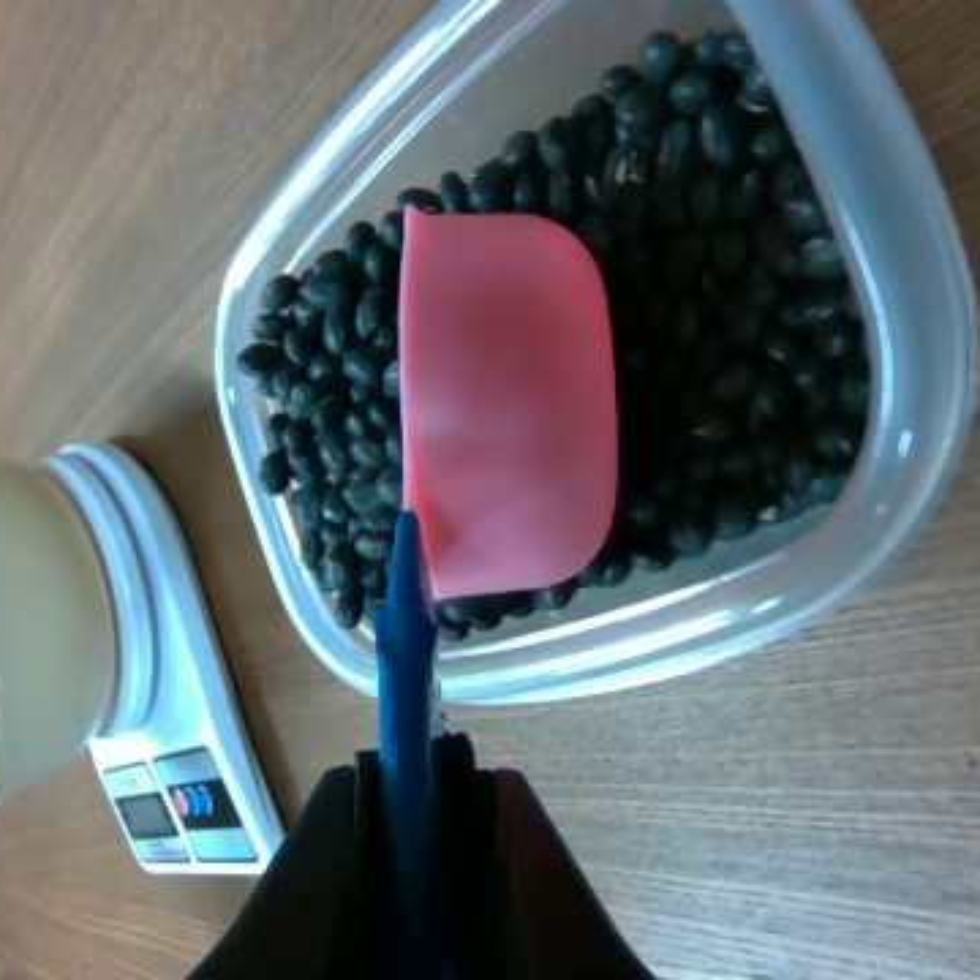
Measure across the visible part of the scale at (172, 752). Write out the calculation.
Real span ≈ 21.1 cm
Opposite edges: (69, 446), (214, 872)
Apparent span = sqrt((214 - 69)^2 + (872 - 446)^2) = 450 px
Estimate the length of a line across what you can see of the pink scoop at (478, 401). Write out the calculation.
Real span ≈ 3.5 cm
Opposite edges: (400, 405), (613, 396)
Apparent span = sqrt((613 - 400)^2 + (405 - 396)^2) = 213 px
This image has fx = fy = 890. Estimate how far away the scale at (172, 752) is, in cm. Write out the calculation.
Distance = focal length * real span / apparent span = 890 * 21.1 / 450 = 41.7 cm
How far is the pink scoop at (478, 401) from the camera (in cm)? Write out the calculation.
Distance = focal length * real span / apparent span = 890 * 3.5 / 213 = 14.6 cm
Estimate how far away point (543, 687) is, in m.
0.166
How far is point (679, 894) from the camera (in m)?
0.240
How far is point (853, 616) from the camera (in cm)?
19.2
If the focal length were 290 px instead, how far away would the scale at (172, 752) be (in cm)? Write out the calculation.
Distance = focal length * real span / apparent span = 290 * 21.1 / 450 = 13.6 cm
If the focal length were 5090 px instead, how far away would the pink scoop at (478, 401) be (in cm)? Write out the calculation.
Distance = focal length * real span / apparent span = 5090 * 3.5 / 213 = 83.6 cm
